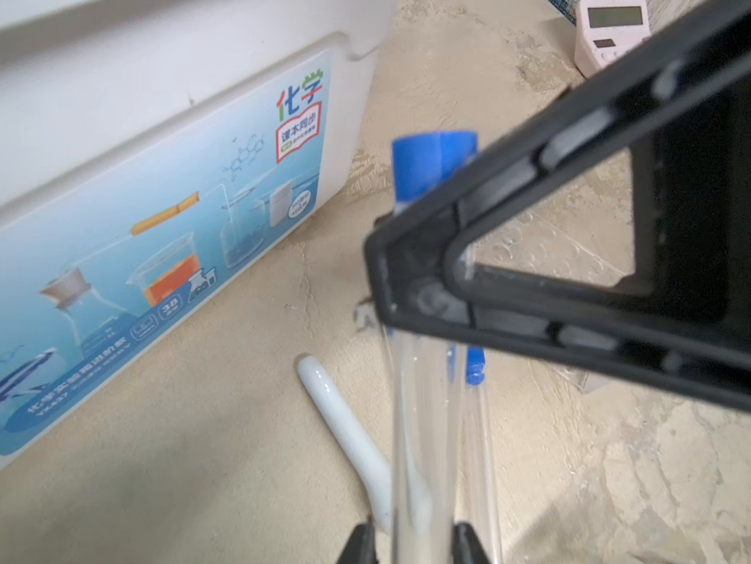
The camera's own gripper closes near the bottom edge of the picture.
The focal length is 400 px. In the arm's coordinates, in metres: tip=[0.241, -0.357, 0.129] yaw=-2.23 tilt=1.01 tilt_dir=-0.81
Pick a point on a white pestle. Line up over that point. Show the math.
White pestle: at (336, 408)
Spot straight below the gripper: (410, 549)
Gap right in the picture ≈ -0.016 m
Gap up in the picture ≈ 0.066 m
Picture right, in the arm's axes = (cos(yaw), sin(yaw)) = (cos(-2.23), sin(-2.23)) = (-0.612, -0.790)
Picture up, in the arm's axes = (-sin(yaw), cos(yaw)) = (0.790, -0.612)
Move = gap right * picture right + gap up * picture up = -0.016 * (-0.612, -0.790) + 0.066 * (0.790, -0.612) = (0.062, -0.028) m
Target = tip + move = (0.241, -0.357) + (0.062, -0.028) = (0.303, -0.385) m
Distance to move = sqrt(0.062^2 + (-0.028)^2) = 0.068 m
Lined up before moving (within 0.02 m)? 0.068 >= 0.02, so no
